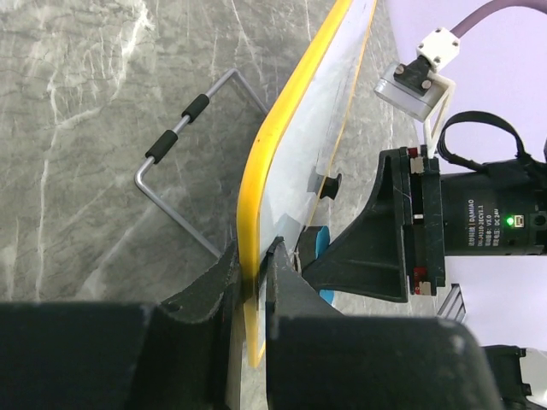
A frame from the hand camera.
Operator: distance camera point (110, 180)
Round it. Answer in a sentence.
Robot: Point (110, 180) has a depth from the camera of 21cm.
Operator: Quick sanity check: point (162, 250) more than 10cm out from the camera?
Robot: Yes
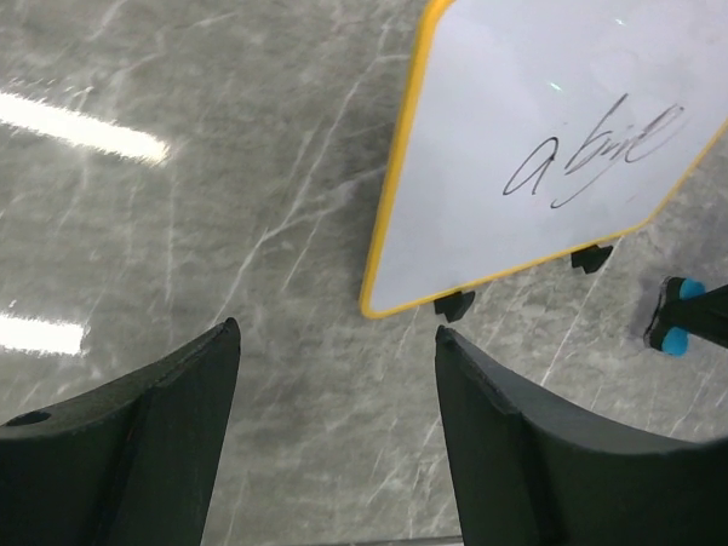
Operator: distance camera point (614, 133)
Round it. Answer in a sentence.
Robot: Point (614, 133) has a depth from the camera of 30cm.
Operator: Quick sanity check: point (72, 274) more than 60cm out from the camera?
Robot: No
